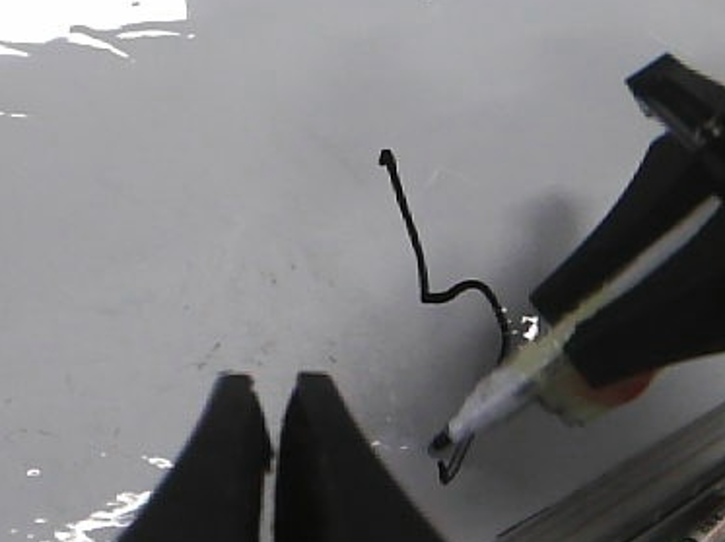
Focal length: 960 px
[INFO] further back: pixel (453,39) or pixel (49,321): Pixel (453,39).
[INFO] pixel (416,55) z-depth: 38.0 cm.
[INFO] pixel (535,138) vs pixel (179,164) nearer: Pixel (179,164).
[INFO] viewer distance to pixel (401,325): 34.4 cm.
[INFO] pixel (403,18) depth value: 38.1 cm.
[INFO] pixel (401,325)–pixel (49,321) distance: 12.6 cm.
